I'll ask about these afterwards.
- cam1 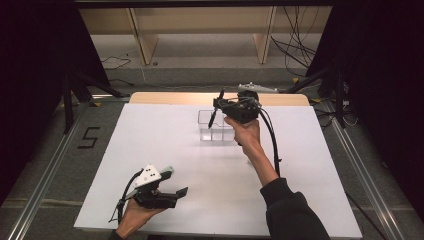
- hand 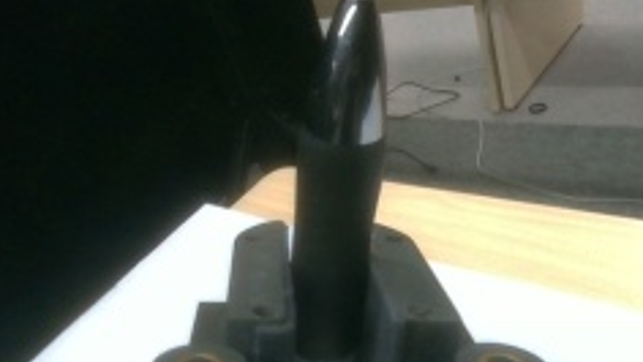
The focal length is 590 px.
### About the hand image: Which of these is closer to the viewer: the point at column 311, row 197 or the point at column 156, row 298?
the point at column 311, row 197

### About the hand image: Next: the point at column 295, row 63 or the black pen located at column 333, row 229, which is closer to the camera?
the black pen located at column 333, row 229

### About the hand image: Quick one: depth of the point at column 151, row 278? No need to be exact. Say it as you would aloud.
twenty inches

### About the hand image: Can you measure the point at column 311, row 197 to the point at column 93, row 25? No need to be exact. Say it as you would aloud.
forty-eight inches

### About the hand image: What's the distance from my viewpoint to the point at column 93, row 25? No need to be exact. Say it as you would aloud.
forty-six inches

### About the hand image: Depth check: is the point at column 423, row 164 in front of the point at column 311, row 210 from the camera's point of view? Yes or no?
no

